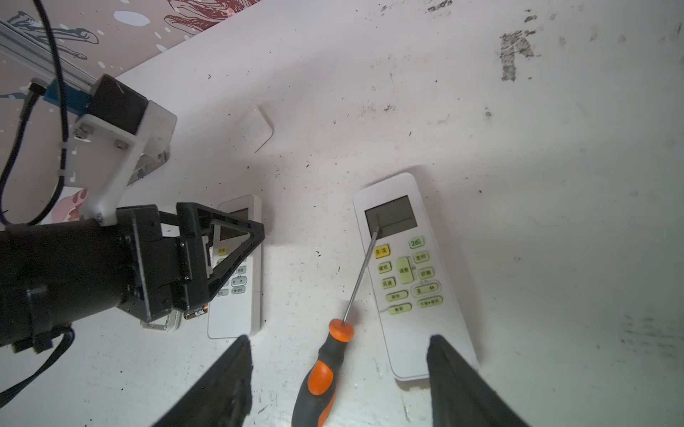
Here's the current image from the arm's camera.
To bring the white remote control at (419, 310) within the gripper's grasp, should the gripper travel toward the camera image's left side?
no

If horizontal pixel positions are counted from the image's right edge, is the white remote control's value larger or smaller than the gripper's?
smaller

